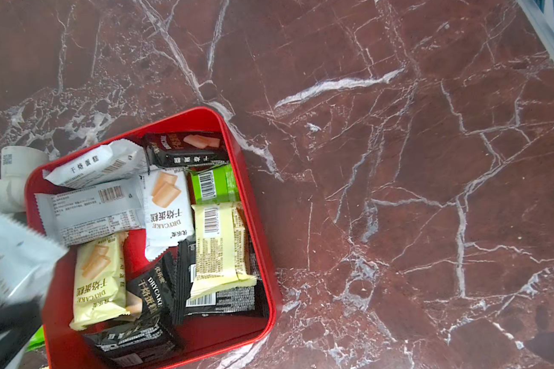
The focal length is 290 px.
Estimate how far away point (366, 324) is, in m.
0.26
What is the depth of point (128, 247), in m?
0.29
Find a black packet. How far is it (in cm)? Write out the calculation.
Location: (170, 152)
Endpoints: (147, 150), (226, 148)
Apparent size = sqrt((226 - 147)^2 + (150 - 148)^2) = 79 px
Physical size: about 6.4 cm
Depth = focal length * physical size / apparent size = 290 * 6.4 / 79 = 23.5 cm
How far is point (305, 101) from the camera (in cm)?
29.4
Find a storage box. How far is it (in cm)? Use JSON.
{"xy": [213, 335], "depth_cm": 26.9}
